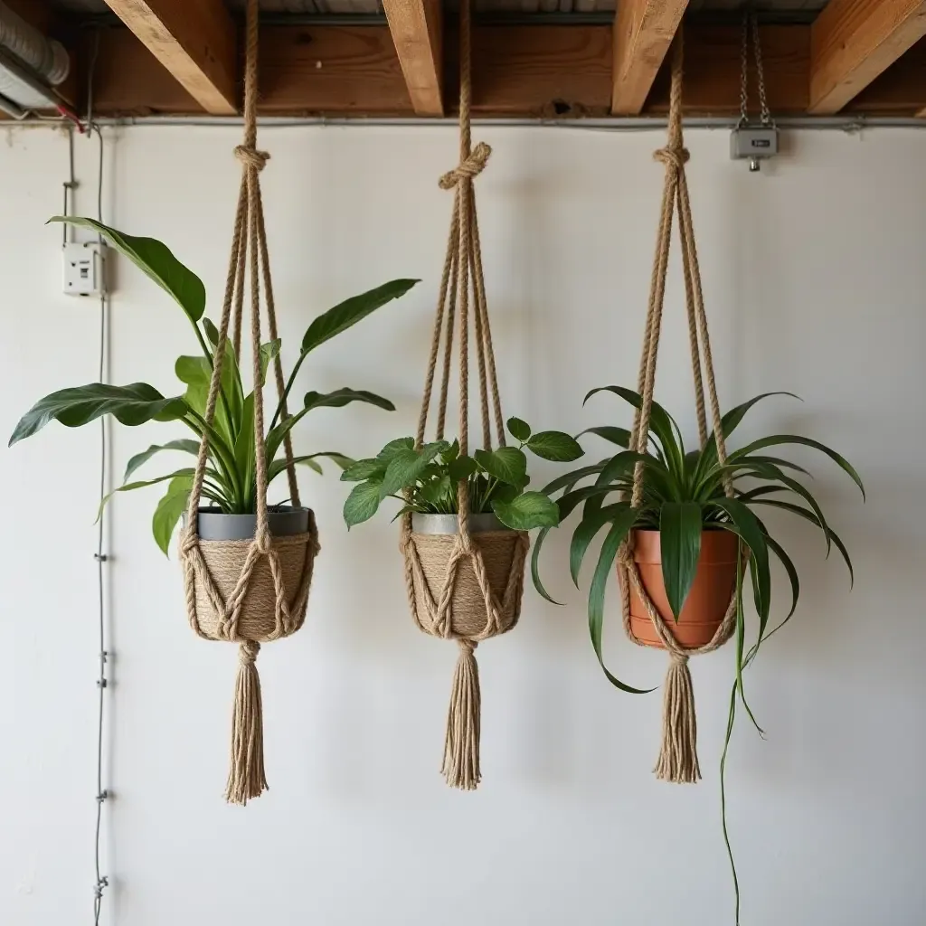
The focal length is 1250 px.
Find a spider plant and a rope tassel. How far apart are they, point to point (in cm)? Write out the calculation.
Spider plant: at (687, 515), depth: about 155.9 cm
Rope tassel: at (247, 732), depth: about 167.1 cm
Difference in the image plane: about 64.0 cm
Depth difference = 167.1 - 155.9 = 11.2 cm
Distance = sqrt(difference in the image plane^2 + depth difference^2) = sqrt(64.0^2 + 11.2^2) = 65.0 cm
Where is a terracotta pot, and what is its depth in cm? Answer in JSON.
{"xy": [698, 596], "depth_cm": 160.8}
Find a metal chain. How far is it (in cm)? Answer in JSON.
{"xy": [744, 70], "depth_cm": 181.9}
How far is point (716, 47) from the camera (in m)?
1.829
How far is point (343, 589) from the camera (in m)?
1.853
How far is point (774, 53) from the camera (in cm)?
182.7
